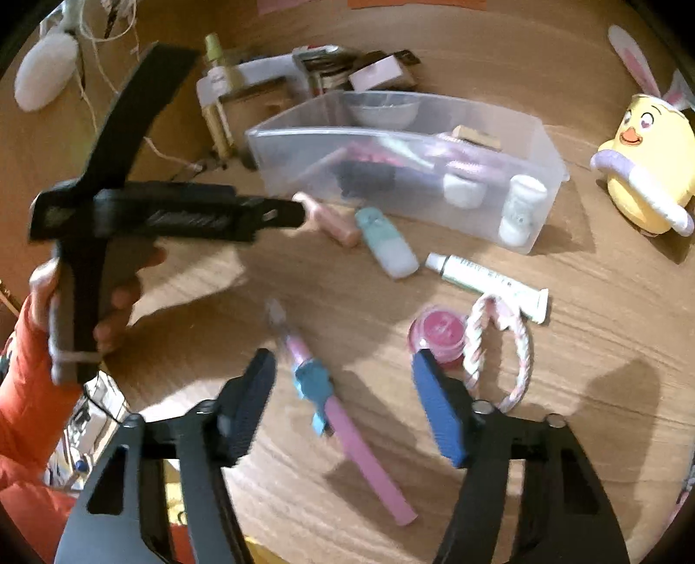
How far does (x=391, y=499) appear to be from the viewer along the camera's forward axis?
0.280 ft

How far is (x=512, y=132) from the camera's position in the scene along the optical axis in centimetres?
21.0

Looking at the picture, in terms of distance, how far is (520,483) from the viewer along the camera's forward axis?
81 millimetres

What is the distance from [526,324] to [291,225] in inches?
6.30

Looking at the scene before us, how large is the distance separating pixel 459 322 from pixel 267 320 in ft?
0.371

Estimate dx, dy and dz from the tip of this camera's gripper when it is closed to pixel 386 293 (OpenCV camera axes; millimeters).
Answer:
(26, -34, 35)

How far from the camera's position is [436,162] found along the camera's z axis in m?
0.154

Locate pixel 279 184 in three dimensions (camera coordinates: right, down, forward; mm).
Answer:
(-62, -103, 246)

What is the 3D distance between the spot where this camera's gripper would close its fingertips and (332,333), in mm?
27

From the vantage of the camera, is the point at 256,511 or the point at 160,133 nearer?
the point at 256,511

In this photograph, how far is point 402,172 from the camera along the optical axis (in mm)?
175

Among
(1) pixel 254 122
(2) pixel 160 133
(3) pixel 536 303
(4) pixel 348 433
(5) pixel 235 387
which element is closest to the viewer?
(5) pixel 235 387

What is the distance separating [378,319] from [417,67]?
376mm

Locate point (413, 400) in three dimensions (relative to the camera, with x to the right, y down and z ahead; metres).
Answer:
(0.035, 0.055, 0.121)

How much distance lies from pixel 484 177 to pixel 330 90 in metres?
0.260

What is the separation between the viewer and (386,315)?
0.155m

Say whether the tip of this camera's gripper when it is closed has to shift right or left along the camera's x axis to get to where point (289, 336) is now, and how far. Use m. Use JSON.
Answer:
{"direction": "left", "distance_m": 0.031}

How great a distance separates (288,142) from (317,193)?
0.056 meters

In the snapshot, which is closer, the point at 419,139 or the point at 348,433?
the point at 348,433

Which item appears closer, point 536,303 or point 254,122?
point 536,303

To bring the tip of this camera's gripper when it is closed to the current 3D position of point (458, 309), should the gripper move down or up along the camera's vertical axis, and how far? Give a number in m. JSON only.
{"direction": "up", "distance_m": 0.024}

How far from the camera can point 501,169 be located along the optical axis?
0.132m

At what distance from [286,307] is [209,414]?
0.105 m

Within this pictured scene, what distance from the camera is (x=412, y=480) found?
96 mm

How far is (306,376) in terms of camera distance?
5.01 inches

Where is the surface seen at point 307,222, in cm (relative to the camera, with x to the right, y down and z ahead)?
(-3.0, -5.8, 22.5)

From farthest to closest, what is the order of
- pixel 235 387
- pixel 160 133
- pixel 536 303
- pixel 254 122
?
1. pixel 160 133
2. pixel 254 122
3. pixel 536 303
4. pixel 235 387
